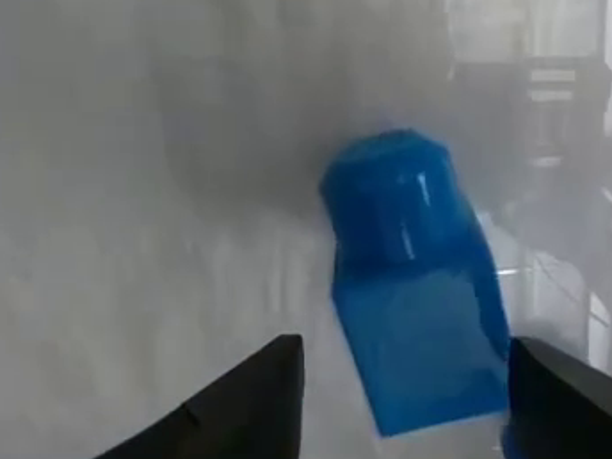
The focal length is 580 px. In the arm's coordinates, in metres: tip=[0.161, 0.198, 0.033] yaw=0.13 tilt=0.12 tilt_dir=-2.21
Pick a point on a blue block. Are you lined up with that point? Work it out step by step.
Blue block: pixel (404, 305)
Spot straight below the gripper: (414, 326)
Error right in the picture ~ -0.002 m
Error up in the picture ~ 0.005 m
Picture right, in the arm's axes = (cos(yaw), sin(yaw)) = (cos(0.13), sin(0.13)) = (0.992, 0.130)
Picture up, in the arm's axes = (-sin(yaw), cos(yaw)) = (-0.130, 0.992)
Move = error right * picture right + error up * picture up = -0.002 * (0.992, 0.130) + 0.005 * (-0.130, 0.992) = (-0.003, 0.005) m
Target = tip + move = (0.161, 0.198) + (-0.003, 0.005) = (0.158, 0.203) m
Length of the move = sqrt((-0.003)**2 + 0.005**2) = 0.006 m
Lined up (within 0.02 m)? 0.006 < 0.02, so yes
